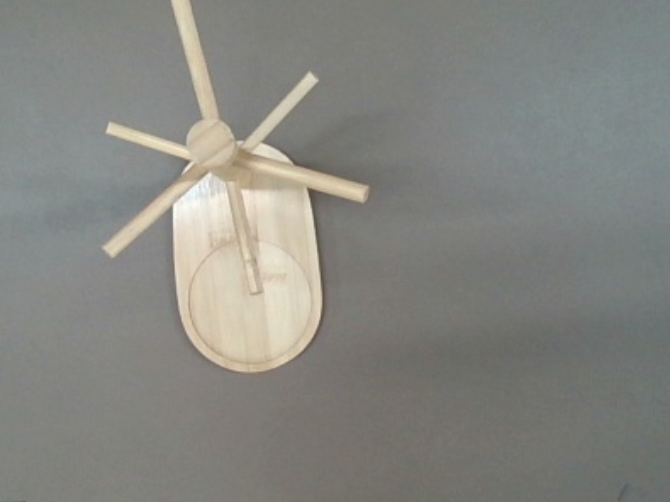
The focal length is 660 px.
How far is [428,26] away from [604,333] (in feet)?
1.116

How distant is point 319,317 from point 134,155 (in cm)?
23.3

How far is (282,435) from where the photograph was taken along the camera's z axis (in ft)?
2.096

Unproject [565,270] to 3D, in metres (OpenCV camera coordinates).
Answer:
(0.221, 0.020, 0.660)

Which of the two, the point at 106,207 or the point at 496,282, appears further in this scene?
the point at 496,282

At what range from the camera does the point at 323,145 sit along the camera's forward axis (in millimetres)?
631

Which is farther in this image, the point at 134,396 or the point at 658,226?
the point at 658,226

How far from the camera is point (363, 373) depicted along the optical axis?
25.37 inches

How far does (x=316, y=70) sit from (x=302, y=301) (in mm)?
216

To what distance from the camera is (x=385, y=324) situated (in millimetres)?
645

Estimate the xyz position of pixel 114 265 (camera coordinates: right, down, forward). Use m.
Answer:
(-0.212, 0.014, 0.615)

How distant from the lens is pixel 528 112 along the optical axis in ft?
2.130

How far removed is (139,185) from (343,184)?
32.0cm

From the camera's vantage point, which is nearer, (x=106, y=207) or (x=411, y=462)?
(x=106, y=207)

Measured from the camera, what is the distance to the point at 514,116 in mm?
648

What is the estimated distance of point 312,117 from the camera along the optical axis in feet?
2.064

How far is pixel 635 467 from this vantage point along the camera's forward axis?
67.6 cm
